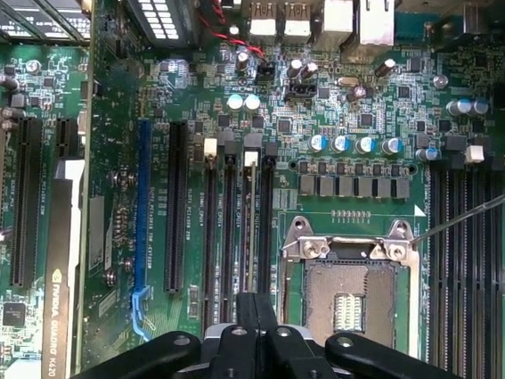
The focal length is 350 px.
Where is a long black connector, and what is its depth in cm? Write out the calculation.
Location: (177, 174)
Endpoints: (173, 293), (179, 122)
Apparent span = sqrt((179 - 173)^2 + (293 - 122)^2) = 171 px
Real span ≈ 9.1 cm
Depth = focal length * real span / apparent span = 350 * 9.1 / 171 = 18.6 cm
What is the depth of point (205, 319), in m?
0.188
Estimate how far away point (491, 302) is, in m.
0.189
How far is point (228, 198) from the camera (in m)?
0.191
